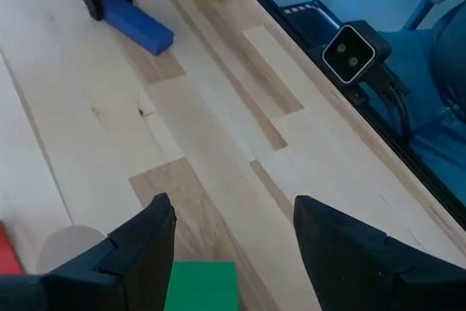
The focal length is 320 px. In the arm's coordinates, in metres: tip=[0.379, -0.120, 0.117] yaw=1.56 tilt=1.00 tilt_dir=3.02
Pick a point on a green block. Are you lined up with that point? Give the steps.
Green block: pixel (203, 296)
Where the gripper would land if it went straight down: (195, 286)
Error right in the picture ≈ 0.004 m
Error up in the picture ≈ -0.005 m
Picture right, in the arm's axes = (cos(yaw), sin(yaw)) = (cos(1.56), sin(1.56)) = (0.011, 1.000)
Picture up, in the arm's axes = (-sin(yaw), cos(yaw)) = (-1.000, 0.011)
Move = error right × picture right + error up × picture up = 0.004 × (0.011, 1.000) + (-0.005) × (-1.000, 0.011) = (0.005, 0.004) m
Target = tip + move = (0.379, -0.120) + (0.005, 0.004) = (0.384, -0.116) m
Length of the move = √(0.005² + 0.004²) = 0.006 m
Lined up (within 0.02 m)? 0.006 < 0.02, so yes
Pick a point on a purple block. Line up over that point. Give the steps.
Purple block: pixel (147, 33)
Where the gripper would land if it went straight down: (195, 286)
Error right in the picture ≈ -0.050 m
Error up in the picture ≈ 0.209 m
Picture right, in the arm's axes = (cos(yaw), sin(yaw)) = (cos(1.56), sin(1.56)) = (0.011, 1.000)
Picture up, in the arm's axes = (-sin(yaw), cos(yaw)) = (-1.000, 0.011)
Move = error right × picture right + error up × picture up = -0.050 × (0.011, 1.000) + 0.209 × (-1.000, 0.011) = (-0.210, -0.048) m
Target = tip + move = (0.379, -0.120) + (-0.210, -0.048) = (0.169, -0.168) m
Length of the move = √((-0.210)² + (-0.048)²) = 0.215 m
Lined up already (within 0.02 m)? 0.215 ≥ 0.02, so no
